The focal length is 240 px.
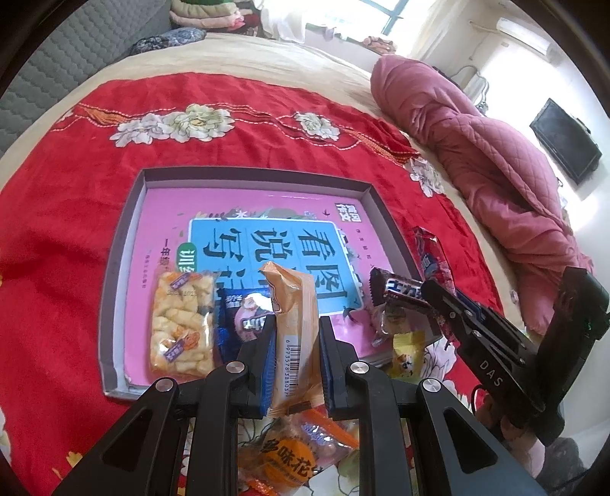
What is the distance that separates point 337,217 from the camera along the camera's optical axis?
0.961 feet

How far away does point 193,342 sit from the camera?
0.452 feet

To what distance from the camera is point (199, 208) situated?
0.765 feet

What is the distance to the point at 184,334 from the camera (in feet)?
0.455

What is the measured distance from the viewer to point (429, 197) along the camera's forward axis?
433mm

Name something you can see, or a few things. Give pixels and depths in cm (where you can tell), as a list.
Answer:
- shallow grey tray (251,174): 25.6 cm
- long tan snack packet (295,301): 10.6 cm
- blue cookie packet (239,320): 16.0 cm
- brown chocolate bar (396,292): 19.8 cm
- clear rice-cracker bag (182,324)
- orange peanut bag (293,454): 11.9 cm

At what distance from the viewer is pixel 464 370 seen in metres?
0.219

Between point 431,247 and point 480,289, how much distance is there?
278 millimetres

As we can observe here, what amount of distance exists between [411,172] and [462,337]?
0.418 meters

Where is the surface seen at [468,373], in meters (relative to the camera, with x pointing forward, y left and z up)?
(0.217, -0.213, -0.142)

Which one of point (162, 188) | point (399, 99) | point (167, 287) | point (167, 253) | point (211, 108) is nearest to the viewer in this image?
point (167, 287)

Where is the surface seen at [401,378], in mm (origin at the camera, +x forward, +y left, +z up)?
(162, -83, -95)

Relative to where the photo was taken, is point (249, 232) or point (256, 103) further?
point (256, 103)

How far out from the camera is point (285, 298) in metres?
0.107

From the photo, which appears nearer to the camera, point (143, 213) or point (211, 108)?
point (143, 213)

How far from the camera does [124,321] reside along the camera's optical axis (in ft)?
0.492

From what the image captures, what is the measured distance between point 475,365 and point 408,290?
10.6 cm

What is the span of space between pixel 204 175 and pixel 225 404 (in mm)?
242
